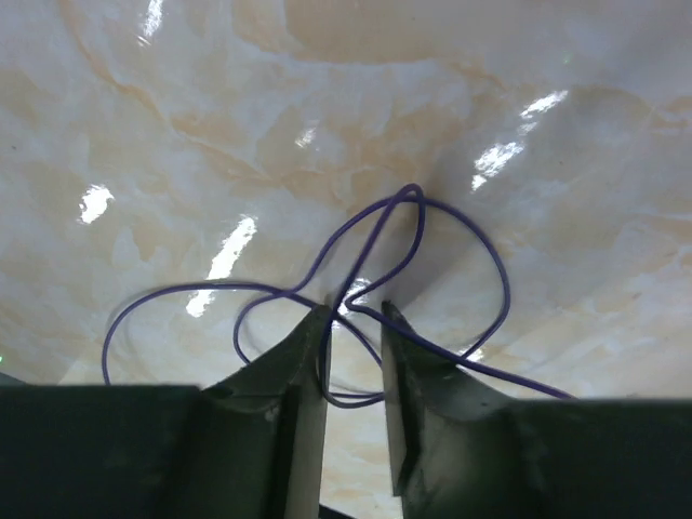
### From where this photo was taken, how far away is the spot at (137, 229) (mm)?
140 mm.

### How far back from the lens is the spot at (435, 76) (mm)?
96 mm.

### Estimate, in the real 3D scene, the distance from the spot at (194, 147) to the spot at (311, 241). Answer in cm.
4.3 cm.

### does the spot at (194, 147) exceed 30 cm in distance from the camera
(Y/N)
N.

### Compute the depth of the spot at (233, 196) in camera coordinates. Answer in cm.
12.6 cm.

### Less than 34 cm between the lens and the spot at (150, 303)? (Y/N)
Y.

